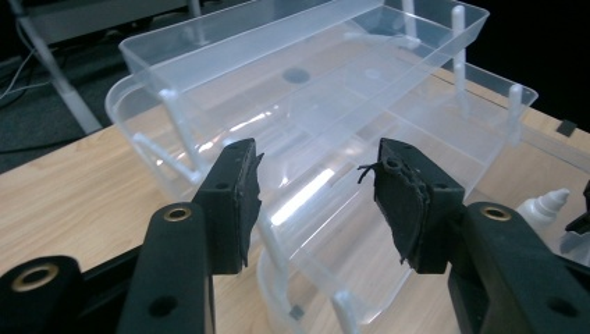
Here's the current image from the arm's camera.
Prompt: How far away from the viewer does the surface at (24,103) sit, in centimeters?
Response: 141.3 centimeters

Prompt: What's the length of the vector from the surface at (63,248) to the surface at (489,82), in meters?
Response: 0.472 meters

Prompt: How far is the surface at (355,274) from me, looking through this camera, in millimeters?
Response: 309 millimeters

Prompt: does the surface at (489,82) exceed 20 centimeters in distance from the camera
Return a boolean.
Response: True

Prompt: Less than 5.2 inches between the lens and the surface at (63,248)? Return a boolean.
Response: False

